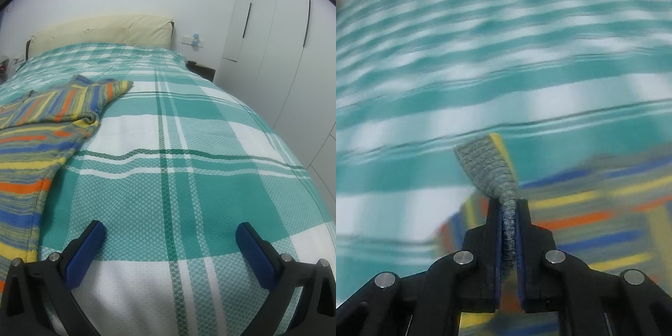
range delta point (401,17) minus point (545,10):
0.244 metres.
the teal plaid bedspread at (468,65) z distance from camera:
0.519 metres.
camera depth of point (519,161):
0.326 metres.
point (449,101) camera depth:
0.445 metres.
far object point (347,121) vs point (339,13):
Point (339,13).
Euclidean the teal plaid bedspread at (468,65)–point (519,161):
0.303 metres.
point (490,125) depth estimate:
0.377 metres.
